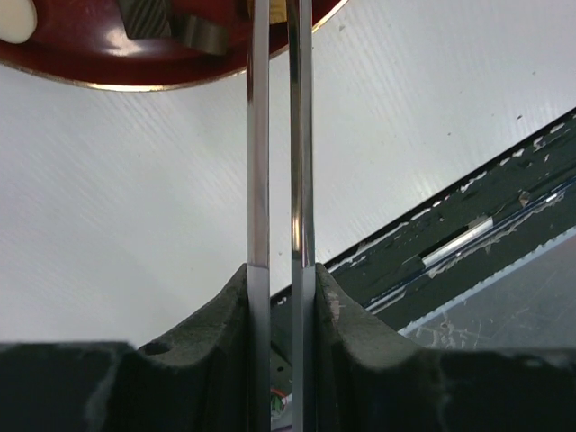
Who's closer to the camera, the spot at pixel 62,179 or the spot at pixel 153,244?
The spot at pixel 62,179
From the spot at pixel 188,288, how far is the spot at pixel 62,179, in cm?
12.1 cm
Can you tell if the spot at pixel 349,291 is closer to the camera than the spot at pixel 121,215?
No
Which is closer to where the photo was taken from, the spot at pixel 463,364 or the spot at pixel 188,288?
The spot at pixel 463,364
